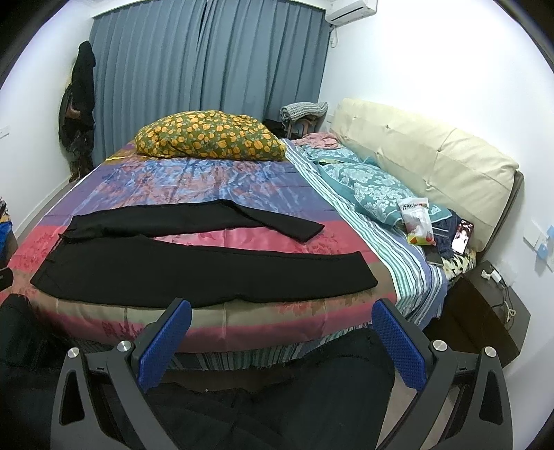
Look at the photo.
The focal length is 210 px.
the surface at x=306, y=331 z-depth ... 42.3 cm
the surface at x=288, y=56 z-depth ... 191.9 cm
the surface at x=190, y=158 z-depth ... 111.4 cm
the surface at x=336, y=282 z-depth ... 47.1 cm
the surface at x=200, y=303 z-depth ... 36.3 cm
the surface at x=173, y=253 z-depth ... 45.0 cm
